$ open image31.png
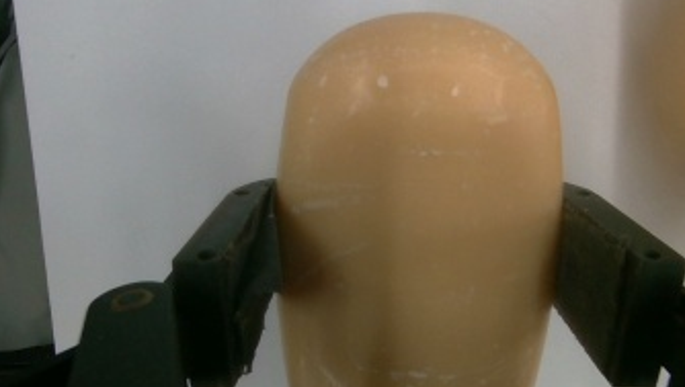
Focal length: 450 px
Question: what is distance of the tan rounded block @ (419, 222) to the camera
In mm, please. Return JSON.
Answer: {"answer_mm": 73}

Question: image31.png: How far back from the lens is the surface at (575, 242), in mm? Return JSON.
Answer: {"answer_mm": 79}

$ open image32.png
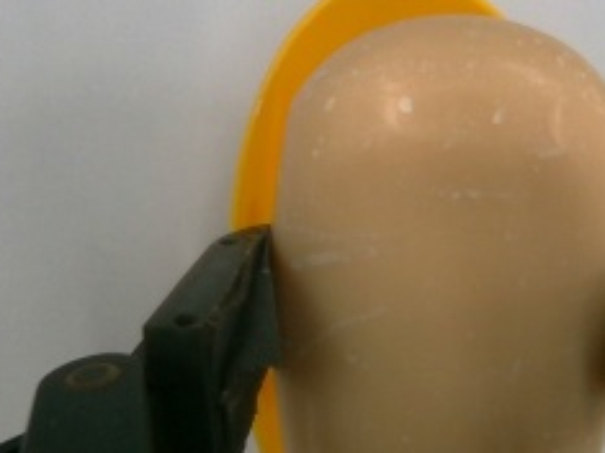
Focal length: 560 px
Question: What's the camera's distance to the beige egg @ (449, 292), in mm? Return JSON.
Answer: {"answer_mm": 71}

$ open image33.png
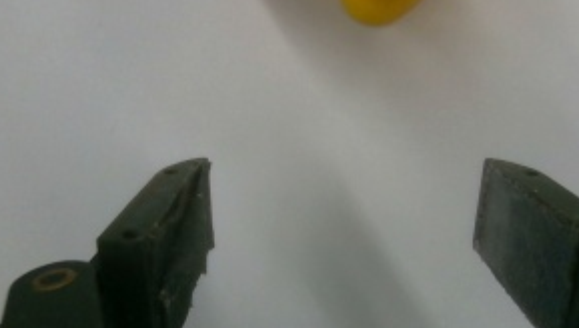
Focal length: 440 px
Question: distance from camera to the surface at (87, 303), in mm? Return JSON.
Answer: {"answer_mm": 61}

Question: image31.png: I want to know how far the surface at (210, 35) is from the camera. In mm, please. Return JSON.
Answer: {"answer_mm": 147}

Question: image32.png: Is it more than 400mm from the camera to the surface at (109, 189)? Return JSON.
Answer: {"answer": false}

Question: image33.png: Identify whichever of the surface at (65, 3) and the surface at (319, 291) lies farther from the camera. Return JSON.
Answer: {"answer": "surface at (65, 3)"}

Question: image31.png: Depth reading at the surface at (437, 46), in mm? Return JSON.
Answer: {"answer_mm": 69}

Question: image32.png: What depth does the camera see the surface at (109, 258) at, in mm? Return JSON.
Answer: {"answer_mm": 166}

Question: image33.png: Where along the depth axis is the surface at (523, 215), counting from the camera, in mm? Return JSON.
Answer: {"answer_mm": 82}

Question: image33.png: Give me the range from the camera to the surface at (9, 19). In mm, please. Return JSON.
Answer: {"answer_mm": 166}

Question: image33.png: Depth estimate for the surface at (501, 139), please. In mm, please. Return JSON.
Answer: {"answer_mm": 162}

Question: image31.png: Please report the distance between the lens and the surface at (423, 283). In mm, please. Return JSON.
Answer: {"answer_mm": 75}

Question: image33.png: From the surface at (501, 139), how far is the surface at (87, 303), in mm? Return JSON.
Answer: {"answer_mm": 151}

